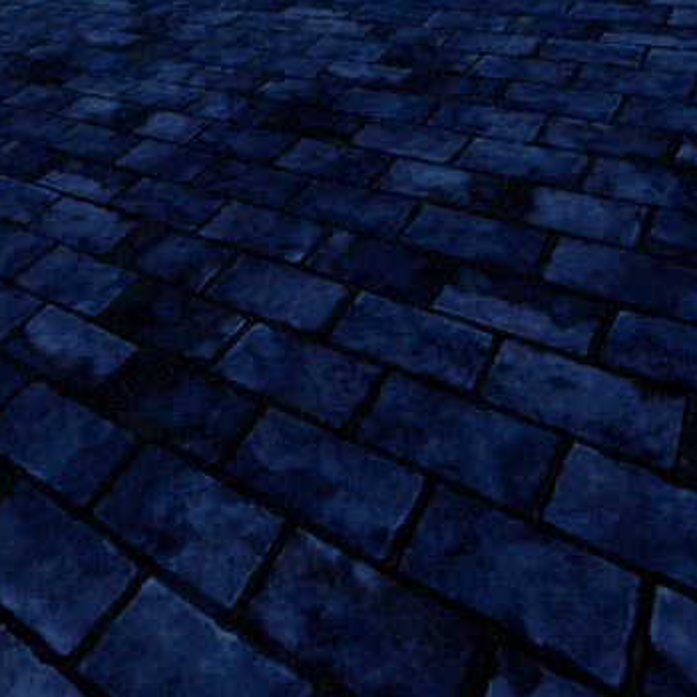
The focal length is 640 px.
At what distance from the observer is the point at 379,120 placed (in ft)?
6.87

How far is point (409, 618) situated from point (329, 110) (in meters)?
1.68

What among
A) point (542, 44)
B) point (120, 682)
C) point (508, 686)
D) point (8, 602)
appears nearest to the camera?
point (508, 686)

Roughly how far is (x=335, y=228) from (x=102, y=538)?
94 cm

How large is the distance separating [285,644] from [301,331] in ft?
2.14

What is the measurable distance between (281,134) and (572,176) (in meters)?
0.97

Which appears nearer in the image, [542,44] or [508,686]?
[508,686]

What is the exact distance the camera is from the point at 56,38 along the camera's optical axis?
305cm

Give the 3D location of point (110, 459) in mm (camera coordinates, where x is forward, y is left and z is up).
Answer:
(1359, 491, -215)

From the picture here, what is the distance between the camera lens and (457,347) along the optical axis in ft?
4.68

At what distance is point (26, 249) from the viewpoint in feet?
6.14

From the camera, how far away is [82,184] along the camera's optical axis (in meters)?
2.08

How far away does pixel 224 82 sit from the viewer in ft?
8.03

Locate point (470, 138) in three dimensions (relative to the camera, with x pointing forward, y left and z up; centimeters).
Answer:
(195, -39, 67)

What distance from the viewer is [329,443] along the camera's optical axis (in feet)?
4.32

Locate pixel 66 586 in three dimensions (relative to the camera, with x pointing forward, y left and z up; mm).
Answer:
(1203, 499, -405)

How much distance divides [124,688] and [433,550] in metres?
0.53

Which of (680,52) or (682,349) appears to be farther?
(680,52)

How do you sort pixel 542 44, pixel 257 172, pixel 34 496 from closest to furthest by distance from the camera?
pixel 34 496, pixel 257 172, pixel 542 44

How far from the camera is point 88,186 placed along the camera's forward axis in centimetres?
206

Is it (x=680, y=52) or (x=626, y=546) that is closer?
(x=626, y=546)

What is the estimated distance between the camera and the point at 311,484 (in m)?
1.26

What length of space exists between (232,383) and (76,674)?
576 mm
